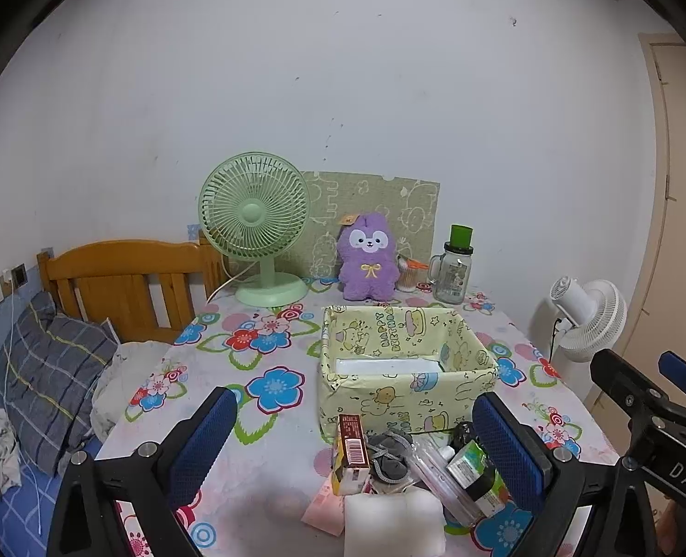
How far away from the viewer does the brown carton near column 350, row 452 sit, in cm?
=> 21.0 cm or so.
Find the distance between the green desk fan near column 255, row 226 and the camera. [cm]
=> Estimated at 49.4 cm.
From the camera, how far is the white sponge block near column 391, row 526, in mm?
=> That's 167 mm.
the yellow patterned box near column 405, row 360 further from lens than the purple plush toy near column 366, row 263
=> no
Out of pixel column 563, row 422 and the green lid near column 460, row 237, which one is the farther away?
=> Farther: the green lid near column 460, row 237
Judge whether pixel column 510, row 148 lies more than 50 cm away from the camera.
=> yes
